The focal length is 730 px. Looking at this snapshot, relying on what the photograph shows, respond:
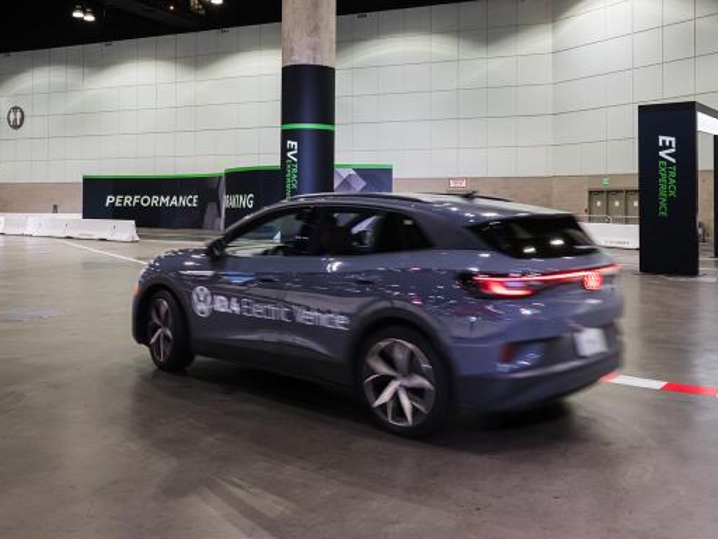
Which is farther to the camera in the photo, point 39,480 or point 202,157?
point 202,157

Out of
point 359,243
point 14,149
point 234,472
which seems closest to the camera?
point 234,472

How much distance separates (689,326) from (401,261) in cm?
577

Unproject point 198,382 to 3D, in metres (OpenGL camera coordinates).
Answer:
(-1.35, -0.95, -6.20)

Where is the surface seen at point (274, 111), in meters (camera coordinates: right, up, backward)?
(-4.32, 8.07, -37.38)

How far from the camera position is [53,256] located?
845 inches

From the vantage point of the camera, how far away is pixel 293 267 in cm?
530

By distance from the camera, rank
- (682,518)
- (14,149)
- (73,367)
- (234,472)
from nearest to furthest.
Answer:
(682,518)
(234,472)
(73,367)
(14,149)

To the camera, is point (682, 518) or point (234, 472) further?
point (234, 472)

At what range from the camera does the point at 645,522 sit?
11.0ft

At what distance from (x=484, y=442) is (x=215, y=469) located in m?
1.67

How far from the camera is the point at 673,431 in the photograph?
478cm

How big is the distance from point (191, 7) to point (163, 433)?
1415 inches

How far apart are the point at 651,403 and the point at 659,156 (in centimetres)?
1091

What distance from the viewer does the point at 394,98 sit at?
114ft

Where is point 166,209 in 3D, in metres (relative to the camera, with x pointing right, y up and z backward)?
(-10.23, 3.17, -39.08)

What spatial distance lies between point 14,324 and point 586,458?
297 inches

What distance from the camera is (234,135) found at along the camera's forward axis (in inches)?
1518

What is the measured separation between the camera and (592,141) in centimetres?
3031

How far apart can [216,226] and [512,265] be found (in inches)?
1329

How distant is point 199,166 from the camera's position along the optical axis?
39708 mm

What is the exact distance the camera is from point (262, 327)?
5.51m

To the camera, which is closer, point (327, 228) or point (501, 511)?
point (501, 511)
